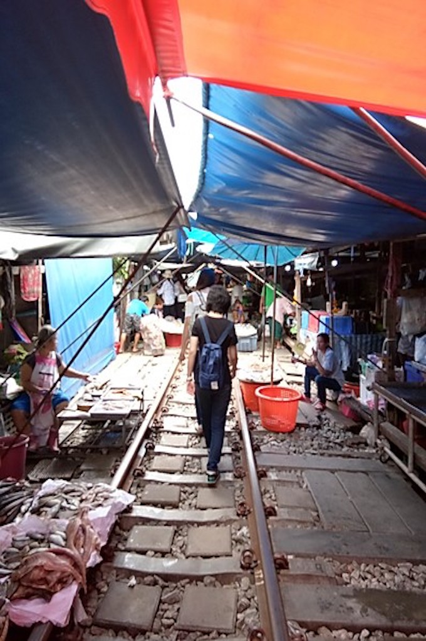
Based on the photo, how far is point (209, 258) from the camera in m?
17.8

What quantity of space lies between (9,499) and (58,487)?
1.42 ft

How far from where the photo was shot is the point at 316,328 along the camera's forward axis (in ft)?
37.9

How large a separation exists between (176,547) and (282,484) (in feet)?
5.00

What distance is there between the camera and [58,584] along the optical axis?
106 inches

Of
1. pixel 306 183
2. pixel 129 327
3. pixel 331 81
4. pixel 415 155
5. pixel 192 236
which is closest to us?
pixel 331 81

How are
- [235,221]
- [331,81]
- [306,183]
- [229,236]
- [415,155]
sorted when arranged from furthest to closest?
[229,236], [235,221], [306,183], [415,155], [331,81]

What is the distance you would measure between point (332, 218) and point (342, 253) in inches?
224

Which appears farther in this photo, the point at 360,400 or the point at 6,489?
the point at 360,400

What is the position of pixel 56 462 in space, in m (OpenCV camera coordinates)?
(-2.03, 1.85, 5.52)

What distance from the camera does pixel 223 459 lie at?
17.7 feet

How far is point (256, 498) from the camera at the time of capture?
4.05m

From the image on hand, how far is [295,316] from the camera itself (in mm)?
15211

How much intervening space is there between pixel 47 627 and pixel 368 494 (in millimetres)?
3226

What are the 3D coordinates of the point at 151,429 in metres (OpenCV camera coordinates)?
(-0.91, 1.63, 6.34)

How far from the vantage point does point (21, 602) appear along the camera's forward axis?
260 centimetres

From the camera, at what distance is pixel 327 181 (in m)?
3.36

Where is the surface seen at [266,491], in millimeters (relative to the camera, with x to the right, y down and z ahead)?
(566, 1810, 4492)

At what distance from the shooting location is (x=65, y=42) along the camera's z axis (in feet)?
4.21

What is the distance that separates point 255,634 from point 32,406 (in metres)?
4.19

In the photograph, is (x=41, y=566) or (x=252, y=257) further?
(x=252, y=257)

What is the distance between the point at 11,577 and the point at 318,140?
3389mm
